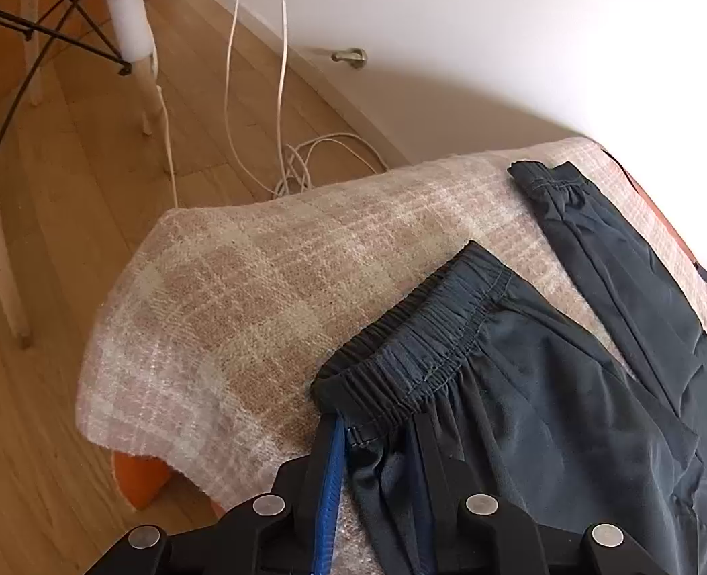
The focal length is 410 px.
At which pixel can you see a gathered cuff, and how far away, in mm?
[544, 179], 252 mm

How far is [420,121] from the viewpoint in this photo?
0.773m

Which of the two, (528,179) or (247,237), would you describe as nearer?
(247,237)

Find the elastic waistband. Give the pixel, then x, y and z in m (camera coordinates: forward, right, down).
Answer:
(417, 330), at (0.141, 0.022, 0.015)

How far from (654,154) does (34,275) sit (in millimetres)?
905

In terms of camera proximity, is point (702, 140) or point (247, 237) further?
point (702, 140)

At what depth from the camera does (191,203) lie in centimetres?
60.6

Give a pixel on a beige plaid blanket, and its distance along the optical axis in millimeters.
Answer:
(263, 303), 142 millimeters

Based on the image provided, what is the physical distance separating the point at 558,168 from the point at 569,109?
1.233ft

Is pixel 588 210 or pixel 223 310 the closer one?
pixel 223 310

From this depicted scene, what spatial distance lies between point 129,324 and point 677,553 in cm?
27.1

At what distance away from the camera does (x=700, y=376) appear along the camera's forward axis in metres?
0.241

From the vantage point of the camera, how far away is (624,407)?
0.504 ft

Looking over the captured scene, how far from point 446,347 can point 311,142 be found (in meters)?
0.736

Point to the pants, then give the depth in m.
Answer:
[552, 410], 0.151 m

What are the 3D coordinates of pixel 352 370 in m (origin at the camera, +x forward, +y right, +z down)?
(0.122, 0.000, 0.025)

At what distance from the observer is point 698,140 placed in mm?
417

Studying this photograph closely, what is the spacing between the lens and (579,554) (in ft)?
0.192

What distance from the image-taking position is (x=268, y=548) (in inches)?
2.59

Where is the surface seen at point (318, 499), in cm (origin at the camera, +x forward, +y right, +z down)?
(7.8, -0.8, 4.4)

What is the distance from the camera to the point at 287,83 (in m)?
0.891
